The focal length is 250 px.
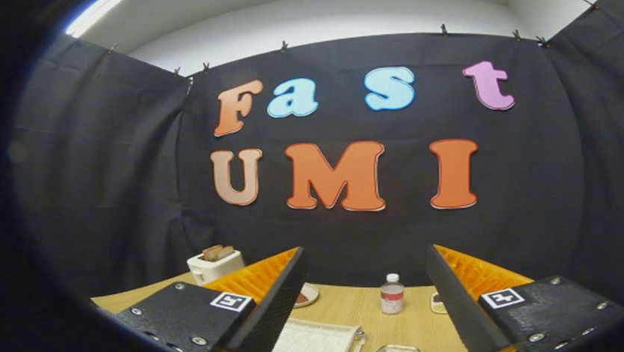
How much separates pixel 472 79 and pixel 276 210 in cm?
92.9

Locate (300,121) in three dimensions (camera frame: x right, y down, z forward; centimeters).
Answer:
(-5.0, -23.3, 91.3)

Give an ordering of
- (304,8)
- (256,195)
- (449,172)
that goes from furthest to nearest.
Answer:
(304,8) → (256,195) → (449,172)

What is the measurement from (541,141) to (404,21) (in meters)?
1.479

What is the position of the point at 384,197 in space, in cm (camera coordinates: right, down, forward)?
(23.5, 8.3, 77.4)

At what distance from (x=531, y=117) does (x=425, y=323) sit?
0.878m

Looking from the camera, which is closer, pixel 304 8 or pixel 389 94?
pixel 389 94

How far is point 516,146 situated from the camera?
621 millimetres

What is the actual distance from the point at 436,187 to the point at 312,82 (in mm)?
655

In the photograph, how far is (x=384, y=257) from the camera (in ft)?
2.472

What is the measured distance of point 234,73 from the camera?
1.074 meters

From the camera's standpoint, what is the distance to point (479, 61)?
0.697 metres

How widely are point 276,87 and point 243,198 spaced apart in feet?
1.782

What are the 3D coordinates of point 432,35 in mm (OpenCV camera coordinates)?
(471, -675, 770)

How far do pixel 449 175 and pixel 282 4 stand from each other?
2.101 metres

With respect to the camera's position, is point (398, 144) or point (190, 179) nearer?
point (398, 144)

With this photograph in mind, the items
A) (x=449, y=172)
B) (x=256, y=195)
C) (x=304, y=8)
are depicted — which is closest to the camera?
(x=449, y=172)

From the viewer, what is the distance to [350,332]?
1.650 ft

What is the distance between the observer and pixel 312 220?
85.6 cm

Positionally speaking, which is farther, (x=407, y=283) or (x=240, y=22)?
(x=240, y=22)

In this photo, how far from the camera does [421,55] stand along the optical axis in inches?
30.76

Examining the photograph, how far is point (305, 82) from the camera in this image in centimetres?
93.2

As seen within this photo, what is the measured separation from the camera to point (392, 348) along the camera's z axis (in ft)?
1.366
